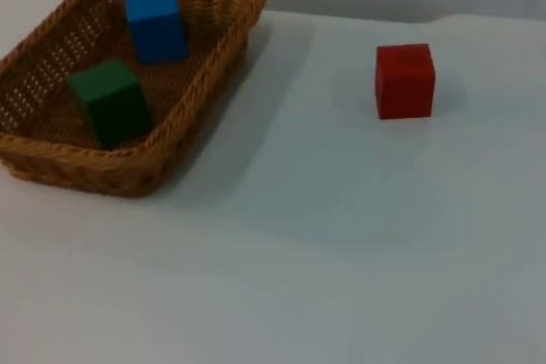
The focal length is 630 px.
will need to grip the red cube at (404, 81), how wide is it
54mm or so.

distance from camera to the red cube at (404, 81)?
The camera is 571mm from the red cube at (404, 81).

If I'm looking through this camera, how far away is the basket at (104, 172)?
About 490mm.

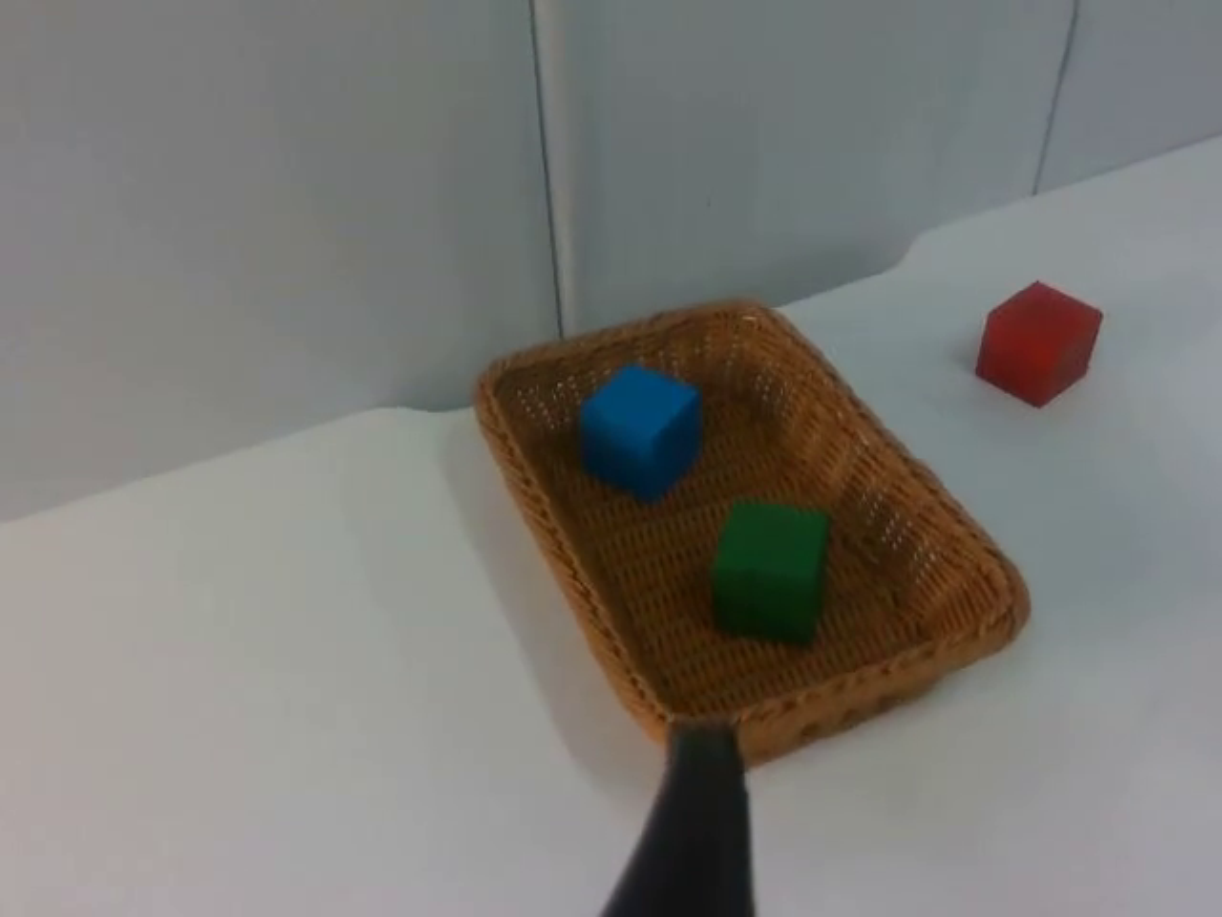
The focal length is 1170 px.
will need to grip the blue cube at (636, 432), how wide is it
77mm or so.

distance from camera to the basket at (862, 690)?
The camera is 498mm from the basket at (862, 690).

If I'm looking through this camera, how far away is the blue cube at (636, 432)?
About 631mm.

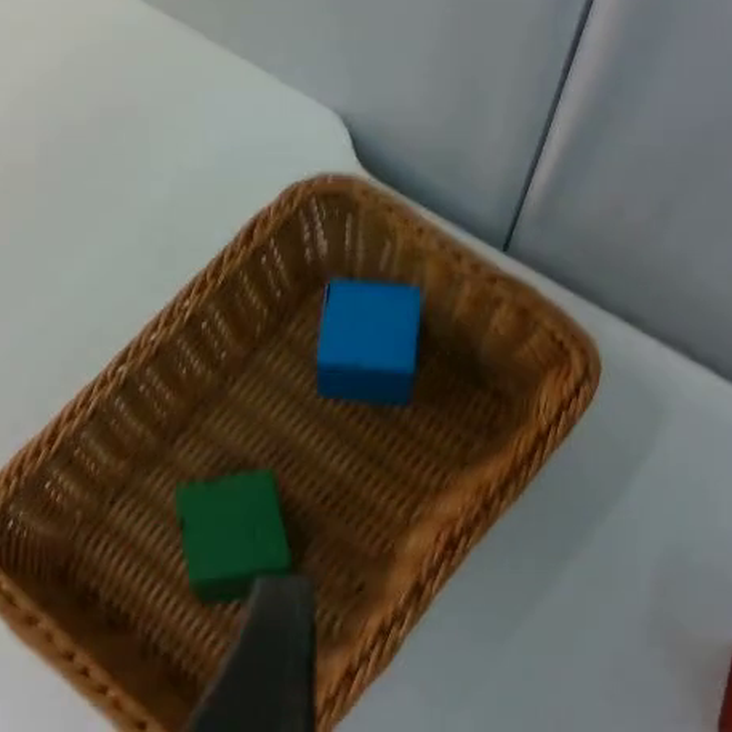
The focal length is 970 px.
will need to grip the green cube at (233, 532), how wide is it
48mm or so.

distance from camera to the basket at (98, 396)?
The camera is 489mm from the basket at (98, 396).

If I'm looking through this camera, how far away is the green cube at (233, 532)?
About 459mm.

